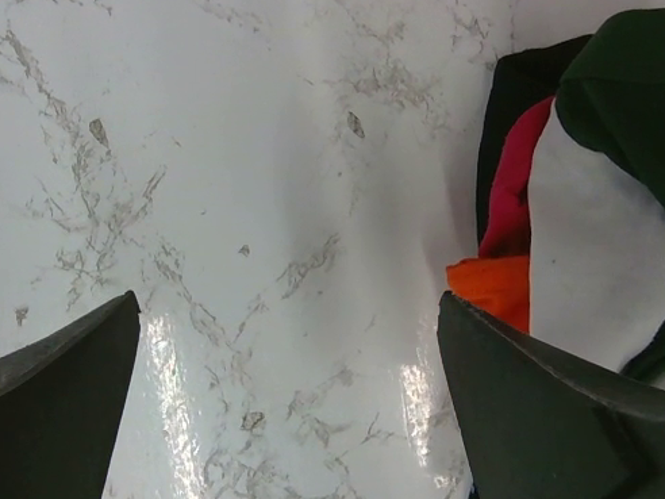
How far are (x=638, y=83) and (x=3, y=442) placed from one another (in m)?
0.186

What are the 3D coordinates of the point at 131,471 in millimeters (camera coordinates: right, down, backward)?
(-98, 109, -253)

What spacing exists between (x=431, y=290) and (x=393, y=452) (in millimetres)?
78

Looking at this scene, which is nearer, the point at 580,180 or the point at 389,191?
the point at 580,180

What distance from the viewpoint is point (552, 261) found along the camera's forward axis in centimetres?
17.8

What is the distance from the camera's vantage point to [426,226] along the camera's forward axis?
253 mm

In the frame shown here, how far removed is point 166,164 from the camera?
0.255 metres

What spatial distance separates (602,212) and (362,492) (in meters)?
0.165

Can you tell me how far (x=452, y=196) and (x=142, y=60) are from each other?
6.56 inches

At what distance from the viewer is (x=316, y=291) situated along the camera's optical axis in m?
0.254

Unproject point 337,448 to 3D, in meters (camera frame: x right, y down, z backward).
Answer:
(0.002, 0.094, -0.253)

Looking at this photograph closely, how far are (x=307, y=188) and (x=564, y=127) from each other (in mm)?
116

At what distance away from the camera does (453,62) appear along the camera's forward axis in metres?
0.254

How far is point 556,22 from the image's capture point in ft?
0.832

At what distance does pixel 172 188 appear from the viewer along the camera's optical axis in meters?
0.255

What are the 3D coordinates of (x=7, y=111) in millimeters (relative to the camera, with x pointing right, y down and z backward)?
(-166, -71, -256)

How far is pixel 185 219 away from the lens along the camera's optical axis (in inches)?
10.02

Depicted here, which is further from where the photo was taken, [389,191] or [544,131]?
[389,191]

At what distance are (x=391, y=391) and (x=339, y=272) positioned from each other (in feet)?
0.199

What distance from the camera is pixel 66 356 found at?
99mm
